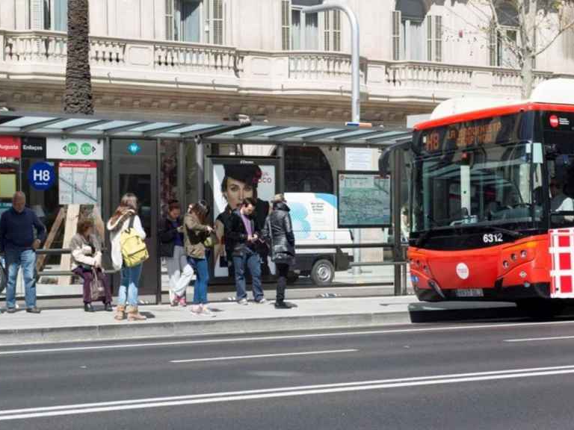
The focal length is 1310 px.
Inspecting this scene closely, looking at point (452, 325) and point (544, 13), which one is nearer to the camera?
point (452, 325)

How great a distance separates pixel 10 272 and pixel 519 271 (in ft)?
24.1

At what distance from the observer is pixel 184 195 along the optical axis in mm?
22376

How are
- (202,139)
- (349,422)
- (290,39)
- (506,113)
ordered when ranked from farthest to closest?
(290,39), (202,139), (506,113), (349,422)

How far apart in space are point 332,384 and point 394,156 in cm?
1313

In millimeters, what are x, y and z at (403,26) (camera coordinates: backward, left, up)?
(-39748, -3519, 5715)

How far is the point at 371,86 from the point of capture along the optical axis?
37967mm

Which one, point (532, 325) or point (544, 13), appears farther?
point (544, 13)

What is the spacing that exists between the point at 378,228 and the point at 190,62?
12.7 meters

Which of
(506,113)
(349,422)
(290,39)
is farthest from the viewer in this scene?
(290,39)

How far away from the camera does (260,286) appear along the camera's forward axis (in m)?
21.4

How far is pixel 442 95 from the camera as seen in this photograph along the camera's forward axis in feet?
128

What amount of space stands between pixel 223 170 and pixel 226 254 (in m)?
1.42

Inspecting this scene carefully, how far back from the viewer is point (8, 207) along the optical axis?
20112 millimetres

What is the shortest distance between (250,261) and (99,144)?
3.09m

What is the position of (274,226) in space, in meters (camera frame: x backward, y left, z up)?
(-20.56, 0.19, -0.18)

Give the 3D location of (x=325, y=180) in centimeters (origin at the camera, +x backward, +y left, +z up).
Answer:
(-2280, -67, 60)

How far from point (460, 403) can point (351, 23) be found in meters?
17.4

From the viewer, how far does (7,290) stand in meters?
19.4

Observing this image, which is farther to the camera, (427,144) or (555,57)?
(555,57)

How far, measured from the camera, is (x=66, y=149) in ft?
67.8

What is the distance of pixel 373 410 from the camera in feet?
30.9

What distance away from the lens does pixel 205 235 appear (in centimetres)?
1972
